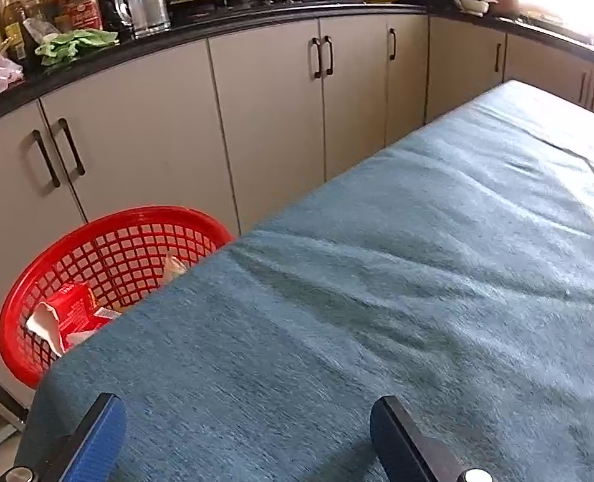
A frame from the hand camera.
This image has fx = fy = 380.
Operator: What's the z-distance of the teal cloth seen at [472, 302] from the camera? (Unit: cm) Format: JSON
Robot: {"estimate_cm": 15.6}
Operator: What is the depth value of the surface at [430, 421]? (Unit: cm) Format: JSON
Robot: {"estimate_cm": 11.6}
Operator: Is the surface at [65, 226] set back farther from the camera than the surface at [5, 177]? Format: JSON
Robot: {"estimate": true}
